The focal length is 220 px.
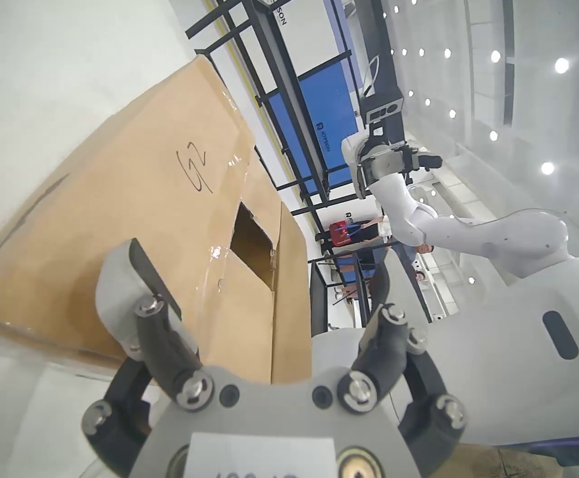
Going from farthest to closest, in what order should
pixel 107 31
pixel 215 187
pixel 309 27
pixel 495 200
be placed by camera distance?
pixel 495 200 → pixel 309 27 → pixel 107 31 → pixel 215 187

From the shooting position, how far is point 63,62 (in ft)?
0.758

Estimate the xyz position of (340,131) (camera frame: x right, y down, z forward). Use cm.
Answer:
(65.3, -138.2, 283.6)

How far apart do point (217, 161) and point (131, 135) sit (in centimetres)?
8.8

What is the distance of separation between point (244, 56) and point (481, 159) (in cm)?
497.3

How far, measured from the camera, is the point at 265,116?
2.805 meters

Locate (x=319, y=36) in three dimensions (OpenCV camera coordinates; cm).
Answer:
(31.8, -214.0, 223.7)

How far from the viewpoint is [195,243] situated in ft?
0.524

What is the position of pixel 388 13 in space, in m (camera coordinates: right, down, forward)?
(1.929, -4.338, 3.992)

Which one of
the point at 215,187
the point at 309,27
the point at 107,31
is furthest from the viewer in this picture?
the point at 309,27

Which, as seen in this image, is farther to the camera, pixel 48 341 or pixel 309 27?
pixel 309 27

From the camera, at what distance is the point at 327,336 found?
53.4 cm

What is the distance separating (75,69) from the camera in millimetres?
247

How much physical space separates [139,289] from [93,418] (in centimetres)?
4.3

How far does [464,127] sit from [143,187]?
5986 millimetres

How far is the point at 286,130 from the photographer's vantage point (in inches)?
110.42

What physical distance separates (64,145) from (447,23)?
5.790 m

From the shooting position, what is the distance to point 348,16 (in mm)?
2124

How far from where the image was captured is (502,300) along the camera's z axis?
0.359 m

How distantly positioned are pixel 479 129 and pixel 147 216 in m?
5.977

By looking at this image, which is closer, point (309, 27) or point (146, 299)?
point (146, 299)

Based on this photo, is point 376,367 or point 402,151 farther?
point 402,151

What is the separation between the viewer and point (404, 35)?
4.171 metres
